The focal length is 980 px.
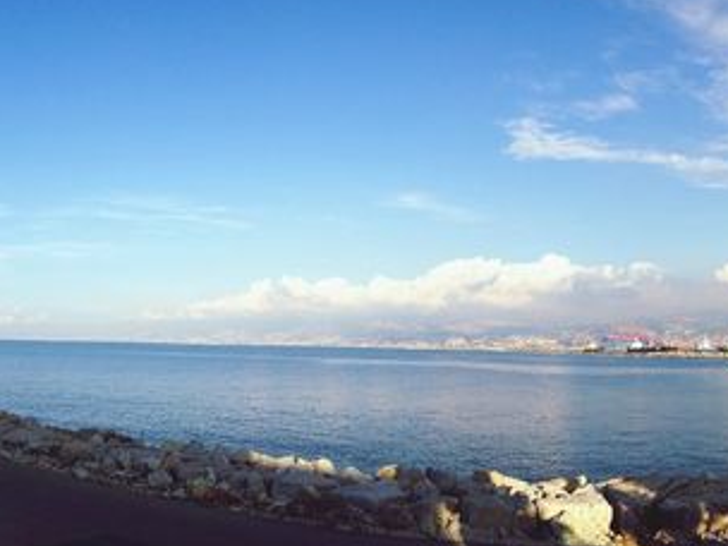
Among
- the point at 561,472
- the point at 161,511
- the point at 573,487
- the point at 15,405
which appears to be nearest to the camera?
the point at 161,511

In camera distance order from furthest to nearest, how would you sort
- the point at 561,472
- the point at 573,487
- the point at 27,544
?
1. the point at 561,472
2. the point at 573,487
3. the point at 27,544

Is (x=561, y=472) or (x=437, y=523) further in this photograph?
(x=561, y=472)

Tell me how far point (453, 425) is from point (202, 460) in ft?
111

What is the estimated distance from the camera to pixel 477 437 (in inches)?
2096

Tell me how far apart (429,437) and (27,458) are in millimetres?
28279

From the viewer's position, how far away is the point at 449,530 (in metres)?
18.5

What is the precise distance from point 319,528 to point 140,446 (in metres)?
18.1

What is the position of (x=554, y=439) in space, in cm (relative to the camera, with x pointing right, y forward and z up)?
(1018, 5215, -890)

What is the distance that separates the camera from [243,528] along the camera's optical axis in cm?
1841

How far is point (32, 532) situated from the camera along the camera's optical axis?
57.7 ft

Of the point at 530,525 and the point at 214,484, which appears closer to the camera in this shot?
the point at 530,525

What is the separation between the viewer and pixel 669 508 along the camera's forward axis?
18.9m

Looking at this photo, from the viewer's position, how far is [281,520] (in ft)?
63.0

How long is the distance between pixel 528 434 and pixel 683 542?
122 feet

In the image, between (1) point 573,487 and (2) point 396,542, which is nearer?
(2) point 396,542

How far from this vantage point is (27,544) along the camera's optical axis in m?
16.8

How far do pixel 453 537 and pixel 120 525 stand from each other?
6.25 metres

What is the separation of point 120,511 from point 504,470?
23493 mm

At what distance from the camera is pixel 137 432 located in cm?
5670

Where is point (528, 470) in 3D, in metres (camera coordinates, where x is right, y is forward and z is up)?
(6.82, 40.54, -8.21)

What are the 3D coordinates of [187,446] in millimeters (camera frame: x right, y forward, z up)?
(-6305, 35040, -6224)

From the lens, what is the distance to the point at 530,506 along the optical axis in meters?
18.9
